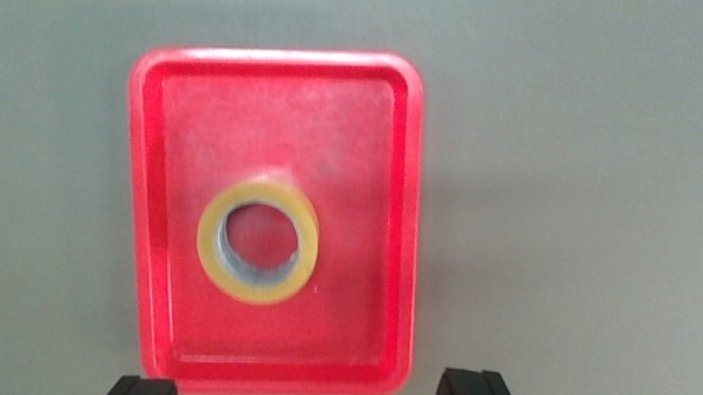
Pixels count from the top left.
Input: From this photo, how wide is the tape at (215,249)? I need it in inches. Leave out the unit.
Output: 4.3
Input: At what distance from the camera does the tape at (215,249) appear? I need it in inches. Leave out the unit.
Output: 21.4
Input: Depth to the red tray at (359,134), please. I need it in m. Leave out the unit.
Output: 0.568
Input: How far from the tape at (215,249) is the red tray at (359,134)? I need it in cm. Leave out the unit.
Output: 17.2
